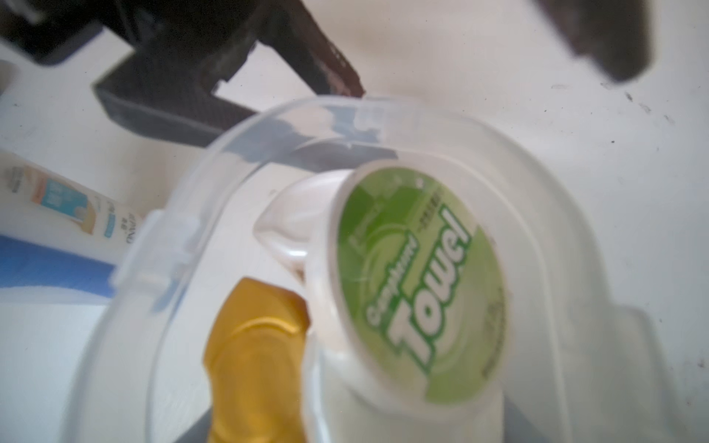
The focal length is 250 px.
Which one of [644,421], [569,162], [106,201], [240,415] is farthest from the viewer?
[569,162]

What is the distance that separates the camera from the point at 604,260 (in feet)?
0.552

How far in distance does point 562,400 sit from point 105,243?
11.64 inches

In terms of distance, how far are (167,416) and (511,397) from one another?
21.8 cm

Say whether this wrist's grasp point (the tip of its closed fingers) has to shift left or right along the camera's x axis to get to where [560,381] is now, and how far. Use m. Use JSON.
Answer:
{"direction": "right", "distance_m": 0.119}

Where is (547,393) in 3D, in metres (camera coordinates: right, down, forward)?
(0.110, 0.097, 0.146)

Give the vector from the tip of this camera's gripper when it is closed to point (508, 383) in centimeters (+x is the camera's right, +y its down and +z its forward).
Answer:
(8.9, 4.3, 5.5)

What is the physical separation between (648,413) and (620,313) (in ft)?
0.161

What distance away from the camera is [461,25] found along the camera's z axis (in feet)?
0.876

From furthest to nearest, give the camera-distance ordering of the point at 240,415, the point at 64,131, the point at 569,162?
1. the point at 64,131
2. the point at 569,162
3. the point at 240,415

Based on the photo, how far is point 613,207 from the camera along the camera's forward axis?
7.12 inches

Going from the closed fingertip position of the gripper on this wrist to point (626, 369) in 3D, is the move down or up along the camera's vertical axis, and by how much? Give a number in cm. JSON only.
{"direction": "down", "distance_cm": 3.3}

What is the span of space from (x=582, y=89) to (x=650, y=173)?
85mm

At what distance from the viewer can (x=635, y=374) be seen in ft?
0.475

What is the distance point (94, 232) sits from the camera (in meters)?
0.155

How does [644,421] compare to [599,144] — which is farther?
[599,144]

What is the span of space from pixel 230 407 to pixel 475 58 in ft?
0.999

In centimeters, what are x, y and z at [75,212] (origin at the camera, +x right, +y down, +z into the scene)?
(-16.8, -0.3, 14.7)

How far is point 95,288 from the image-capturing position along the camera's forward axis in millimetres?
162

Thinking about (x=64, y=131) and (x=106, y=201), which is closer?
(x=106, y=201)

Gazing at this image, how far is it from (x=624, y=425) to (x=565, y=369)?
0.034m

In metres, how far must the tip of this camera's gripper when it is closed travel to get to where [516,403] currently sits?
0.117

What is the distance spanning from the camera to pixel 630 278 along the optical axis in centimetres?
16.3

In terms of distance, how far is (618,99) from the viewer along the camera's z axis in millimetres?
214

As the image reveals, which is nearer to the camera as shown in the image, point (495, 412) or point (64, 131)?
point (495, 412)

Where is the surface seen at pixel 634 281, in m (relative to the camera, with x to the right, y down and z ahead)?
(0.180, 0.039, 0.162)

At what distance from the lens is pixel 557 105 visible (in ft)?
0.714
